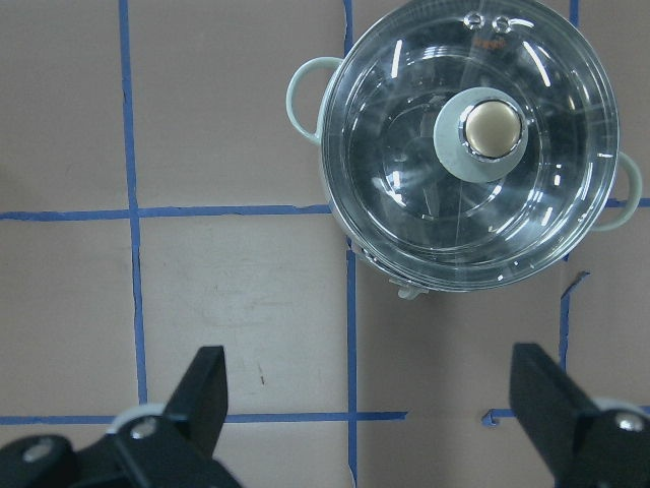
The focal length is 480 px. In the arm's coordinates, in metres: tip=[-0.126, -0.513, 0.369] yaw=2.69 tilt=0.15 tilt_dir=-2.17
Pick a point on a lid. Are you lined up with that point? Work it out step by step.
Lid: at (470, 124)
Spot straight below the gripper: (345, 257)
Error right in the picture ~ 0.083 m
Error up in the picture ~ 0.107 m
Picture right, in the arm's axes = (cos(yaw), sin(yaw)) = (cos(2.69), sin(2.69)) = (-0.900, 0.436)
Picture up, in the arm's axes = (-sin(yaw), cos(yaw)) = (-0.436, -0.900)
Move = error right * picture right + error up * picture up = 0.083 * (-0.900, 0.436) + 0.107 * (-0.436, -0.900) = (-0.121, -0.060) m
New position = tip + move = (-0.126, -0.513) + (-0.121, -0.060) = (-0.247, -0.573) m
Distance to move = sqrt((-0.121)**2 + (-0.060)**2) = 0.135 m
Lined up (within 0.02 m)? 0.135 >= 0.02, so no
